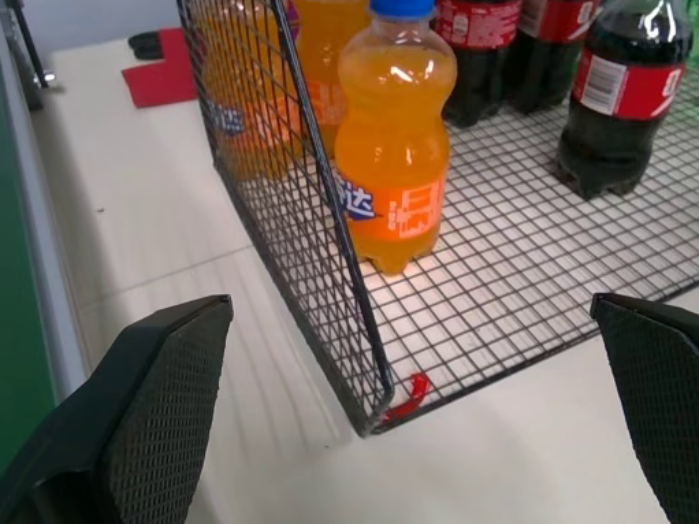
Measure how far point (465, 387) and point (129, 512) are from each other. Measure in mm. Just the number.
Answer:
211
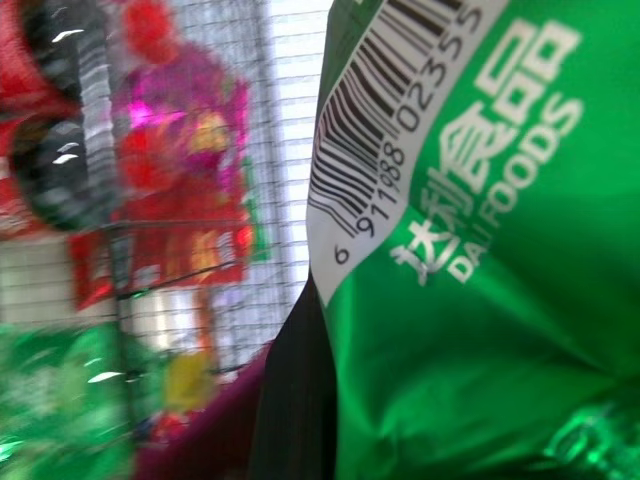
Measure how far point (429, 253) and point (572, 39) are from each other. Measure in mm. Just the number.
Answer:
32
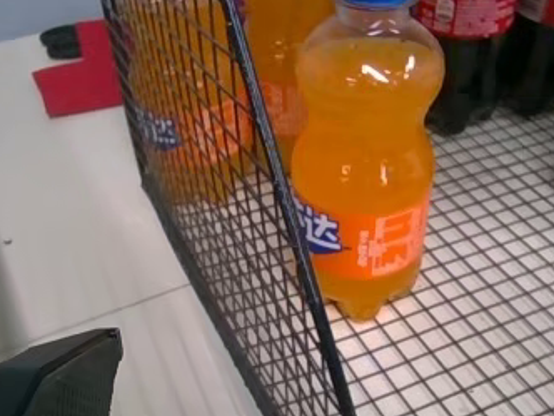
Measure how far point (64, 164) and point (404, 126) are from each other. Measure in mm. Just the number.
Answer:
253
